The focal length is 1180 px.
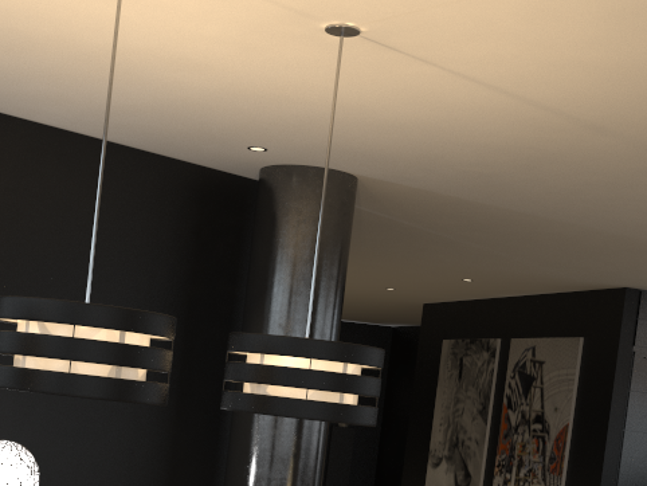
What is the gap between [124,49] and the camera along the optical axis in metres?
4.67

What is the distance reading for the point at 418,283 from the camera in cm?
1193

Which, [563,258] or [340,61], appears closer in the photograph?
[340,61]

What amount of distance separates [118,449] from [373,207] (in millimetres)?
2364

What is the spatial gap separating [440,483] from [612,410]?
2.89 m

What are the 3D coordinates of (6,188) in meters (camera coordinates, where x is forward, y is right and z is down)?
(5.97, -1.59, -0.28)

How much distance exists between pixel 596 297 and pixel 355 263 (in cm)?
214

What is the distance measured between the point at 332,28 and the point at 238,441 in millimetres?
2949

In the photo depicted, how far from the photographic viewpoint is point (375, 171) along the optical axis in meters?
6.57

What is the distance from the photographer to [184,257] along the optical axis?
675 centimetres

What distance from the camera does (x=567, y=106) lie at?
16.2ft

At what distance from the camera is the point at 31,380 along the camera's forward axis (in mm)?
3184

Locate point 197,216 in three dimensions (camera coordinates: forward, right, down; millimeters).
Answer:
(6824, -713, -150)

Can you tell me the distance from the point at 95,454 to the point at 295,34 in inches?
115

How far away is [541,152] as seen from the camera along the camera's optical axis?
227 inches

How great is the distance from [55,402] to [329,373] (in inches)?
108

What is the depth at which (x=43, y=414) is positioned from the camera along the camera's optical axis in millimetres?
6066

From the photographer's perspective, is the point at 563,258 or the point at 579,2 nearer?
the point at 579,2

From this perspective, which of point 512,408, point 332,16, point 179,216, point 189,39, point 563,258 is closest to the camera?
point 332,16

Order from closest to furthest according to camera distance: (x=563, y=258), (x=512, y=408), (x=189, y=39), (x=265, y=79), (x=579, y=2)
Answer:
(x=579, y=2) < (x=189, y=39) < (x=265, y=79) < (x=563, y=258) < (x=512, y=408)

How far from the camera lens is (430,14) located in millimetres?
3994

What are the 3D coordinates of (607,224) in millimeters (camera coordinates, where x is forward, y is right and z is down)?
(7543, 1705, -88)

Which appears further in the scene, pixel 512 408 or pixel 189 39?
pixel 512 408
